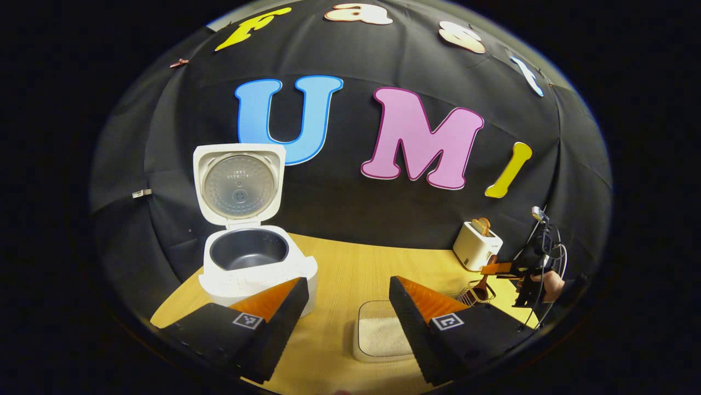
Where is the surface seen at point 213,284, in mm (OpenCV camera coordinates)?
(-211, 145, 181)

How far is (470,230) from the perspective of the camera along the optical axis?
1.860 ft

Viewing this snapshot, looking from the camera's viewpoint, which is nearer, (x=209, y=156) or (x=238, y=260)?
(x=209, y=156)

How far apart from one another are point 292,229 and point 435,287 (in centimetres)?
56.5

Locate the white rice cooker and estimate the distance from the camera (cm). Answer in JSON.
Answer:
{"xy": [257, 271], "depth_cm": 24.2}

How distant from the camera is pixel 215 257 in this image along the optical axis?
0.32 metres

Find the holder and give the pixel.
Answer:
[472,297]

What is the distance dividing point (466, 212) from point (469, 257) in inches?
8.07

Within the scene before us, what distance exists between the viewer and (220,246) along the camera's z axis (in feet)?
1.17

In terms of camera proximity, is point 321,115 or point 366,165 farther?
point 366,165

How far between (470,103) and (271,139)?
2.018 ft

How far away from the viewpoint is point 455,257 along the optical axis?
25.53 inches

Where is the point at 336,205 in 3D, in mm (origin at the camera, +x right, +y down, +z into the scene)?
(-44, 13, 572)

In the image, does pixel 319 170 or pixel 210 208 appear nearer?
pixel 210 208

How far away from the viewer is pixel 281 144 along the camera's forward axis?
0.45 m

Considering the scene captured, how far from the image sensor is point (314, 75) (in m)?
0.35

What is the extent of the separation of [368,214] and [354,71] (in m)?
0.51

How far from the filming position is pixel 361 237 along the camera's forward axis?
64.9cm

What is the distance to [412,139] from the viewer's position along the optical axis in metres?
0.43
